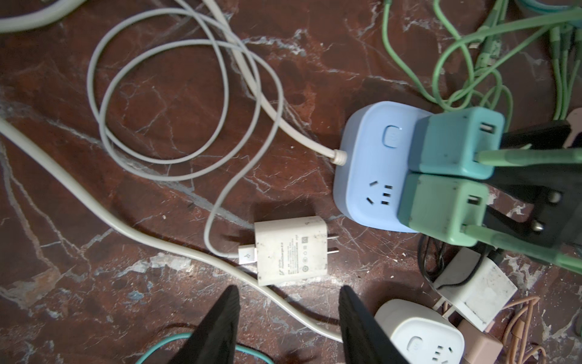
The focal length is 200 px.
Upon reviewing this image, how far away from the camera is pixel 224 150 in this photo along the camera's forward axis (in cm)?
16.9

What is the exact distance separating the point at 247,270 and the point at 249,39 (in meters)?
0.182

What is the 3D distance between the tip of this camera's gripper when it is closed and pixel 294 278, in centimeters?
8.0

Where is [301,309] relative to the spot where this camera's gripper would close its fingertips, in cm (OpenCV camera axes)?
(1.2, 6.8, 10.8)

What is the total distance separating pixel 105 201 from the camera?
15.5cm

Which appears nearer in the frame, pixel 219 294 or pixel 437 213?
pixel 437 213

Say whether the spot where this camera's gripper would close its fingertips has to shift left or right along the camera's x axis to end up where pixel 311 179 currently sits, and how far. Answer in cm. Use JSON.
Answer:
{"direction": "right", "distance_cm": 2.1}

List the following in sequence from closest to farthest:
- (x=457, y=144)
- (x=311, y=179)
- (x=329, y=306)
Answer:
(x=457, y=144) < (x=311, y=179) < (x=329, y=306)

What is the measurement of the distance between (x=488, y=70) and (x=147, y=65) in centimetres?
29.9

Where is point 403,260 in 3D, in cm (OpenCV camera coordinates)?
(12.3, 8.0, 22.2)

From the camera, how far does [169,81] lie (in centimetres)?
15.4

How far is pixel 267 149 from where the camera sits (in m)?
0.176

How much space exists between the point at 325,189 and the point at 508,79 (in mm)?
232

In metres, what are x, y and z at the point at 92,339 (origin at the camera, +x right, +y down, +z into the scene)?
(-0.159, 0.119, 0.164)

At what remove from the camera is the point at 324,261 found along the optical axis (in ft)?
0.568

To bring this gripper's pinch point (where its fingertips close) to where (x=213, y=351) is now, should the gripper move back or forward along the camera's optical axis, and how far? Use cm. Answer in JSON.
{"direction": "back", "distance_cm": 2.8}

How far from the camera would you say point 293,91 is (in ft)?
0.573

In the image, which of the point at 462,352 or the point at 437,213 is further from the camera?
the point at 462,352

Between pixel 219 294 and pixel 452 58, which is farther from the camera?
pixel 452 58

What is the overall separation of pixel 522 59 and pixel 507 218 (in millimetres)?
188

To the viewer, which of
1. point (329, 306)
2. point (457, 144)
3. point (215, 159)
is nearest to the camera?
point (457, 144)

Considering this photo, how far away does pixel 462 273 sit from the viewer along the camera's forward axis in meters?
0.212

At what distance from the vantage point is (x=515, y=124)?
0.759 ft

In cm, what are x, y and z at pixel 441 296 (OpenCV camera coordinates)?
(16.6, 11.8, 22.3)

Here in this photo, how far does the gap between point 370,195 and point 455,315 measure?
8.19 inches

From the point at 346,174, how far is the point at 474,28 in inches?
7.83

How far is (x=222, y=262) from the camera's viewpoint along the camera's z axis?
0.578 feet
